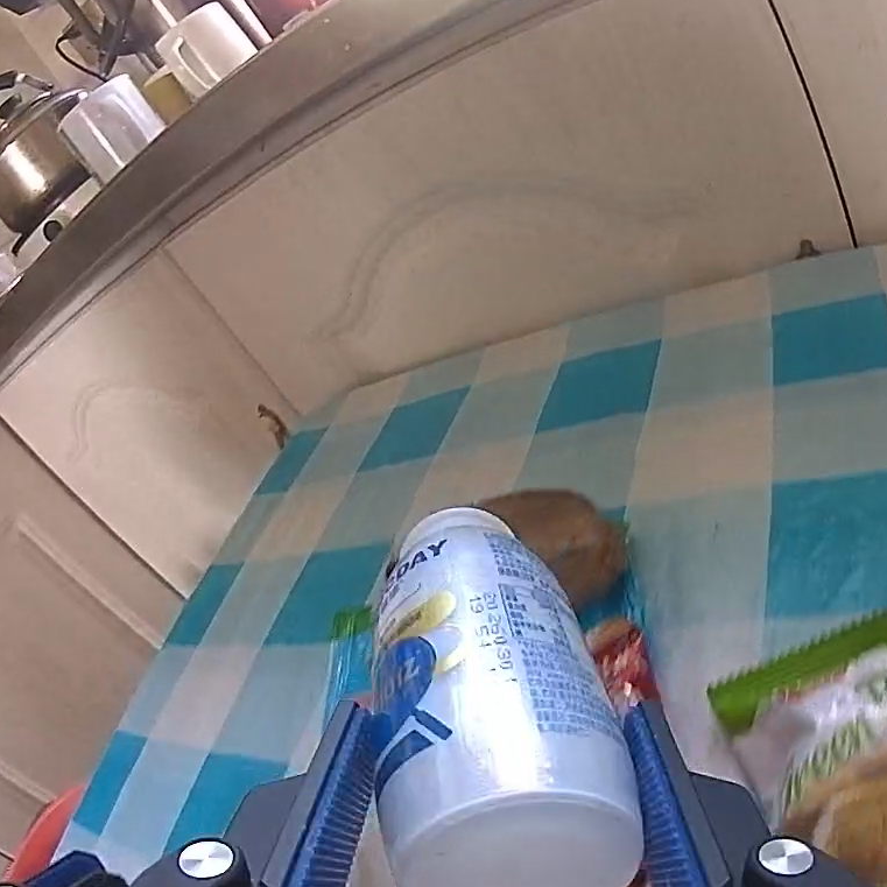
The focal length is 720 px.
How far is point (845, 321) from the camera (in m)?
0.275
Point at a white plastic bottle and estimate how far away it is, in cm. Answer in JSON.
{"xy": [512, 829], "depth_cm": 9.1}
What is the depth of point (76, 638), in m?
0.739
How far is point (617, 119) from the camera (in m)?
0.298
